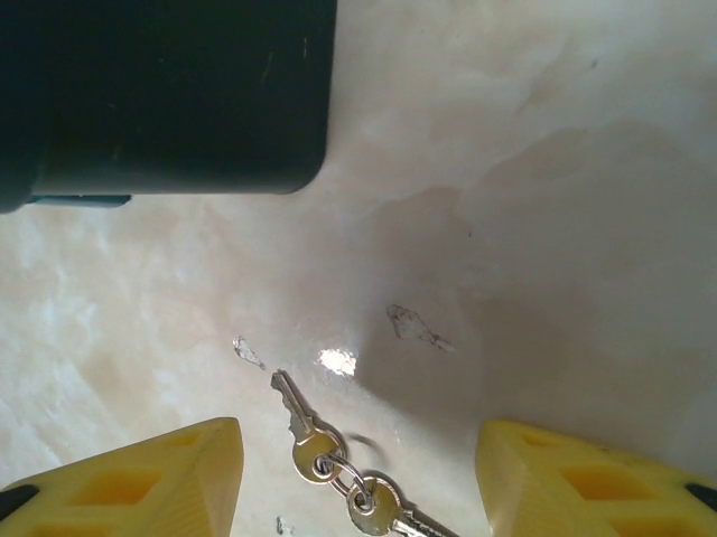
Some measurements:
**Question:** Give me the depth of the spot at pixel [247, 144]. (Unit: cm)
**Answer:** 7.7

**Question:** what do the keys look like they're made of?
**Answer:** They look like metal.

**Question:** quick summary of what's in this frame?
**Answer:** A wrist-camera view of two keys joined by rings on a glossy beige marbled surface, with yellow gripper fingers at the bottom edge and a dark object at the top left.

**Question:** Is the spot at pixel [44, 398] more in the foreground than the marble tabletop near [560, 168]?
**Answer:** No.

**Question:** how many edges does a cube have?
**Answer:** 12 edges

